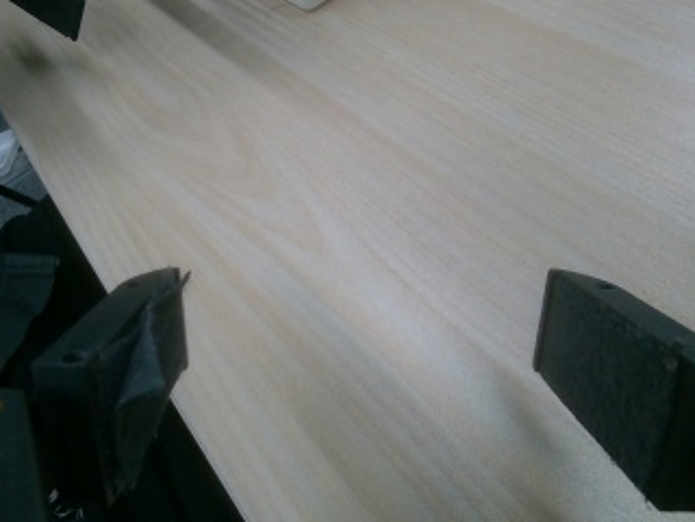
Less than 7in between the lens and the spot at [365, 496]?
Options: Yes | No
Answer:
Yes
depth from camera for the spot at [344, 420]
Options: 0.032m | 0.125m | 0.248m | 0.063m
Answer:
0.125m
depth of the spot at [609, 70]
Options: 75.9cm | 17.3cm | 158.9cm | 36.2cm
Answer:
17.3cm
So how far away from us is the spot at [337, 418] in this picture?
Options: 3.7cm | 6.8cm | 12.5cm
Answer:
12.5cm
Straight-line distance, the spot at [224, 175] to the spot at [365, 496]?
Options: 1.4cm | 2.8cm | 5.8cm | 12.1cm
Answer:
12.1cm
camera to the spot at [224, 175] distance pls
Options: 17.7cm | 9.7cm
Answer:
17.7cm
